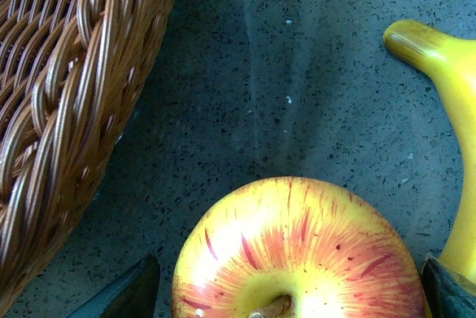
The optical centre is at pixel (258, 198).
Determine the vector, in millimeters, from the camera's origin to the banana, with components along x right, y down, z forward.
=> (83, -48, 123)
Estimate the position of the red apple with respect to the gripper's fingertips: three numbers x, y, z in millimeters, camera axes x right, y down, z forward.
=> (1, -11, -24)
